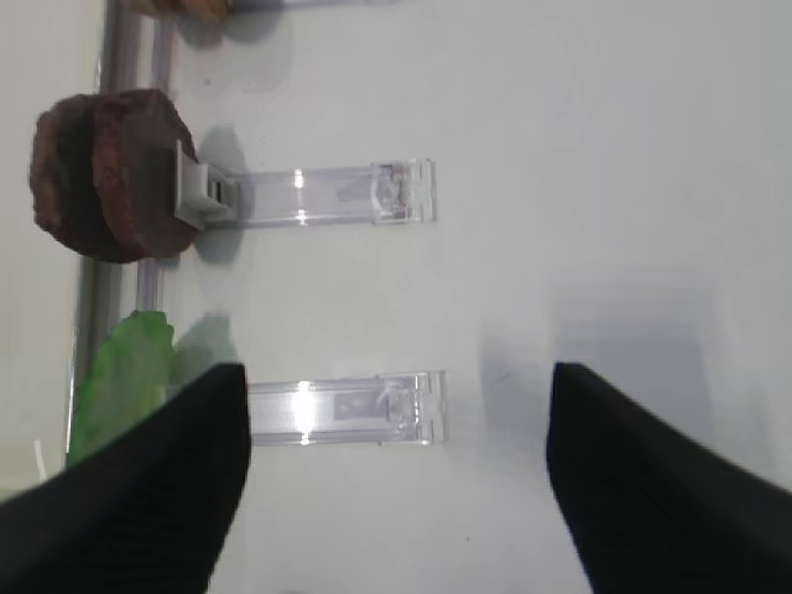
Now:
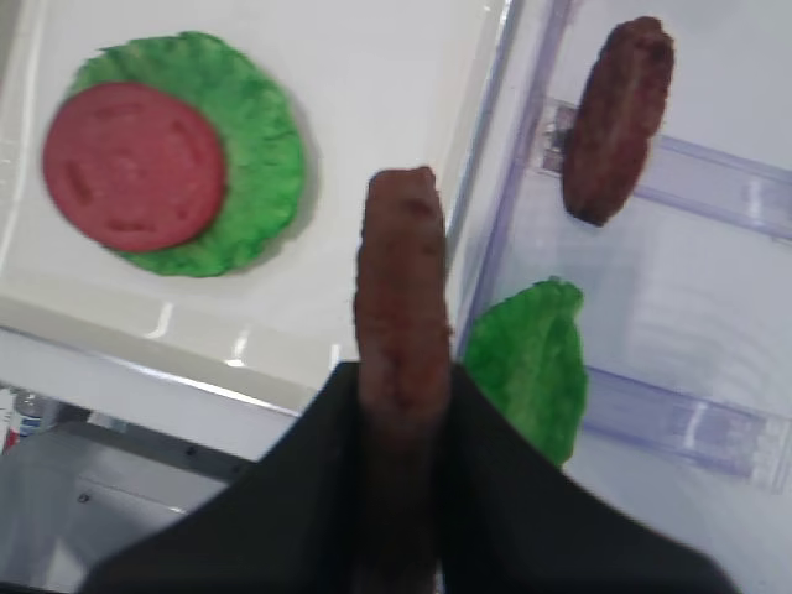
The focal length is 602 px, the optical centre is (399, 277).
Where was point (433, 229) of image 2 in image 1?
moved
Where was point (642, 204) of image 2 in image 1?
[257, 232]
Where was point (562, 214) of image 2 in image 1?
[194, 262]
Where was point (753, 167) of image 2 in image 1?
[335, 174]
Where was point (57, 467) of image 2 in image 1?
out of view
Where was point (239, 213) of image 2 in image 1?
out of view
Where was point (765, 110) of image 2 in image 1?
[330, 128]
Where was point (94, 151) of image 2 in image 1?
out of view
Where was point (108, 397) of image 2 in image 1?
out of view
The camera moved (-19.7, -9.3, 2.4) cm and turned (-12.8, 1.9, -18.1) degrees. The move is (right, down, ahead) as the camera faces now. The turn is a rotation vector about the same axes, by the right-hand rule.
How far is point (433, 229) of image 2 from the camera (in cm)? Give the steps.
Match in image 1: it moved, so can't triangulate
Depth by eye ≈ 10.4 cm
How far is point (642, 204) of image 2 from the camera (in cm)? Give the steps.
Match in image 1: (257, 232)
Lens distortion: small
With the camera's turn undone = (257, 232) rotated by (12.8, -1.9, 18.1) degrees = (272, 45)
Parallax in x = 272 − 642 = -370 px
Pixels from centre = 272 − 399 = -127 px
Depth = (focal length × move right − pixels from centre × move ahead) / parallax = (602 × (-19.7) − (-127) × 2.4) / (-370) = (-11859.4 − (-304.8)) / (-370) = -11554.6 / (-370) = 31.2 cm
